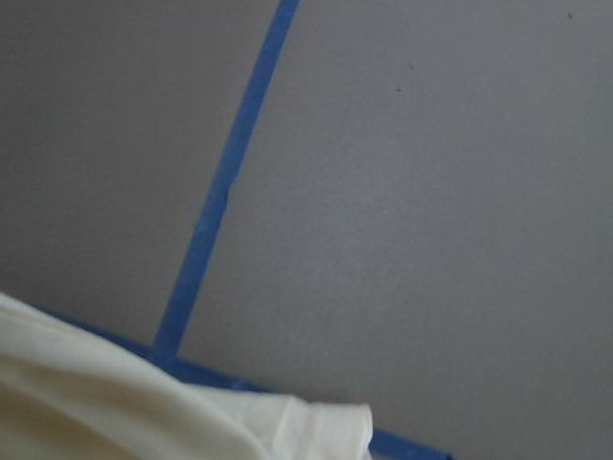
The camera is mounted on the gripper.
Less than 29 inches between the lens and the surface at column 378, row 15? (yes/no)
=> yes
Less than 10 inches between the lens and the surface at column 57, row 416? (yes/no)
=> yes
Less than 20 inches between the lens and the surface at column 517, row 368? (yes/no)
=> yes
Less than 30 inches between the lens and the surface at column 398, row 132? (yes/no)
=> yes
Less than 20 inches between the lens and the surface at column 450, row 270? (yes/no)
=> yes
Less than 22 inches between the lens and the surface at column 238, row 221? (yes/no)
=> yes
